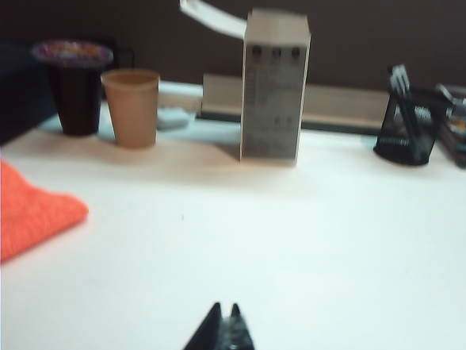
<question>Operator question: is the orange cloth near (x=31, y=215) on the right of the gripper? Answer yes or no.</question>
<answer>No.</answer>
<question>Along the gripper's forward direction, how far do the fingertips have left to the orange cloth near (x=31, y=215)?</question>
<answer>19.9 cm more.</answer>
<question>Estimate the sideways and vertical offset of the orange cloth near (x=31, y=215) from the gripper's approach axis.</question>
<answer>The gripper should go 19.8 cm left and 11.2 cm down.</answer>
